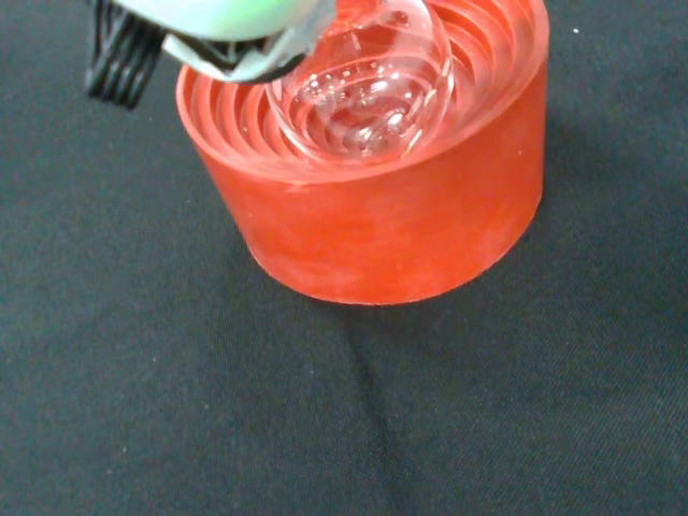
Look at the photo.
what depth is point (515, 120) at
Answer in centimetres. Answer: roughly 14.6 centimetres
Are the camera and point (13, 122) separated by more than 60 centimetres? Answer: no
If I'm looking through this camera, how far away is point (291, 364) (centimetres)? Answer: roughly 17.1 centimetres
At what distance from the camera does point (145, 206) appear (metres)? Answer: roughly 0.221 metres
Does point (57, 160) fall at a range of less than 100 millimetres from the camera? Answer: no
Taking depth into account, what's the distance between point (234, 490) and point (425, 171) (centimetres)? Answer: roughly 8.5 centimetres
